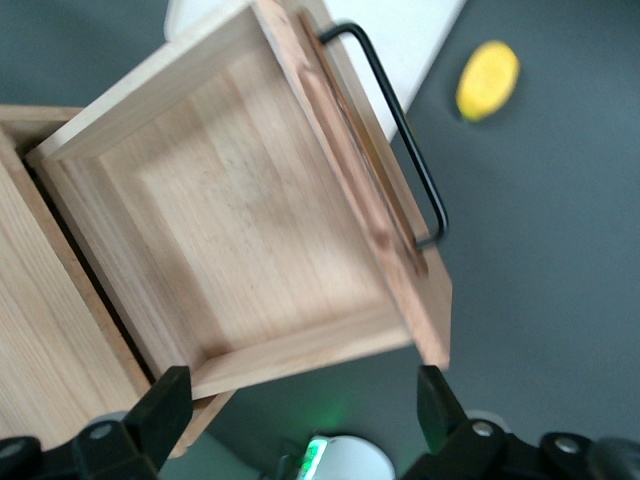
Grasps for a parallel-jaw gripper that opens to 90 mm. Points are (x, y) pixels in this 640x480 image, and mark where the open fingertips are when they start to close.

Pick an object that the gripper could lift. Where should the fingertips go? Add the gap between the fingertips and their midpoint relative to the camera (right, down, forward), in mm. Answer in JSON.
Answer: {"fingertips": [[457, 72], [514, 95]], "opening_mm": 72, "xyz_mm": [192, -187, 457]}

